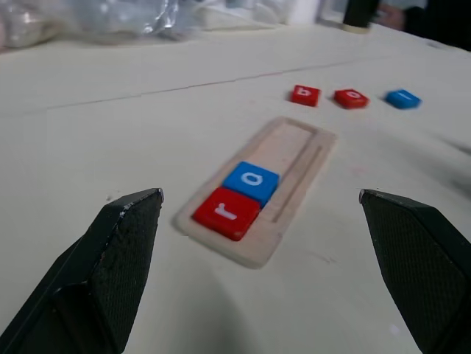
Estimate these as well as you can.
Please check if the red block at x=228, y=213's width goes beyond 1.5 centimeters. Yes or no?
Yes
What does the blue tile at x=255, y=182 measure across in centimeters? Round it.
Approximately 3 centimeters
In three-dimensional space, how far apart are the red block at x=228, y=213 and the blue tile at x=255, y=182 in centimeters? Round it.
Approximately 4 centimeters
